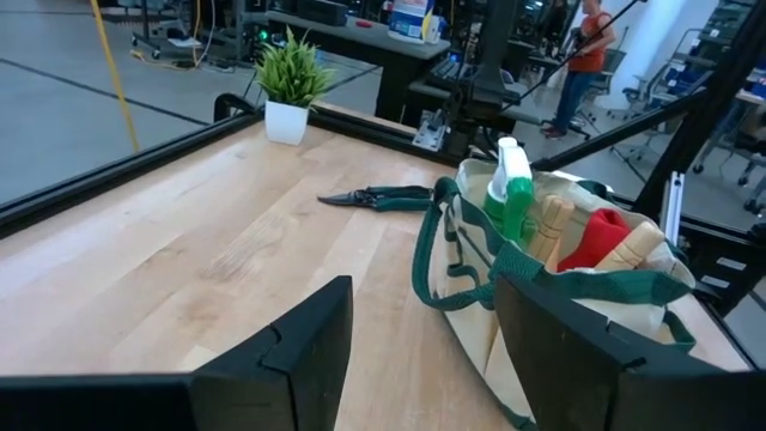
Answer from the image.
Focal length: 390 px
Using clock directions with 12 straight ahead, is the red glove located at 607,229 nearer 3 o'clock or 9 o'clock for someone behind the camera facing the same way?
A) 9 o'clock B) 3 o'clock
B
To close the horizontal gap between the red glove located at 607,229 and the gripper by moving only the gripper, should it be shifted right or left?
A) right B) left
A
